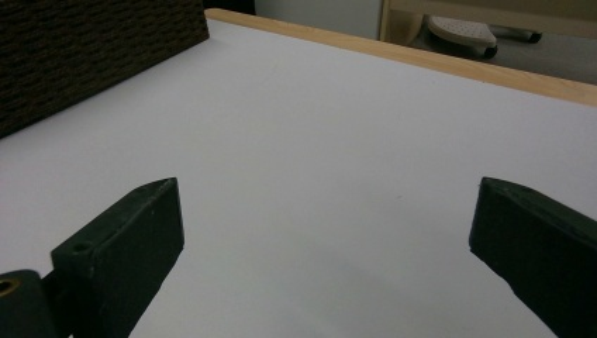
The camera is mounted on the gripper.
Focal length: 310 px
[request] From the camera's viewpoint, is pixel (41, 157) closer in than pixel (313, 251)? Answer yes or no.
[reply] no
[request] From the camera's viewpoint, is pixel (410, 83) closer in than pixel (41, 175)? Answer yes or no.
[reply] no
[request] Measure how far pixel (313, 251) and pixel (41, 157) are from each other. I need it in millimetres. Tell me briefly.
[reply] Going straight from pixel (313, 251) to pixel (41, 157) covers 300 millimetres.
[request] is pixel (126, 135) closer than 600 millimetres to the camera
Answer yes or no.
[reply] yes
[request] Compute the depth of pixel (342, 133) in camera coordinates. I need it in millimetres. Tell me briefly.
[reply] Relative to the camera, pixel (342, 133) sits at a depth of 312 millimetres.
